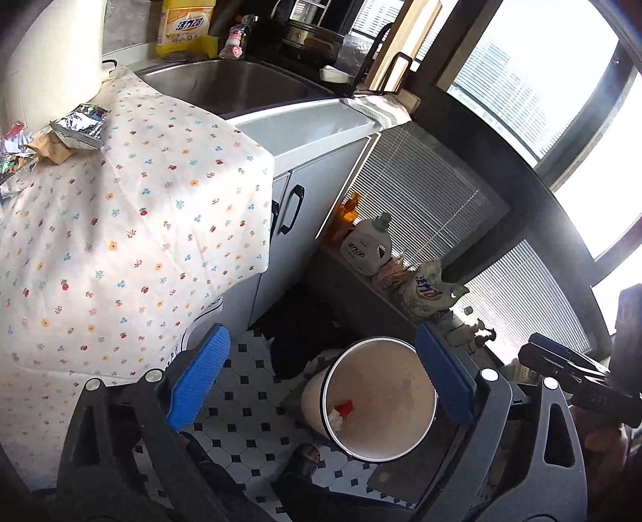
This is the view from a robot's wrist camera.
How much further from the lens than pixel (229, 115) is pixel (258, 370)?
0.680 m.

distance camera pixel (303, 450)
0.787 m.

Please determine whether pixel (196, 133) is closer to the camera than pixel (358, 91).
Yes.

What's the camera's distance to pixel (146, 177)?
0.170 m.

How far is pixel (303, 450) away from pixel (229, 115)?
1.110 m.

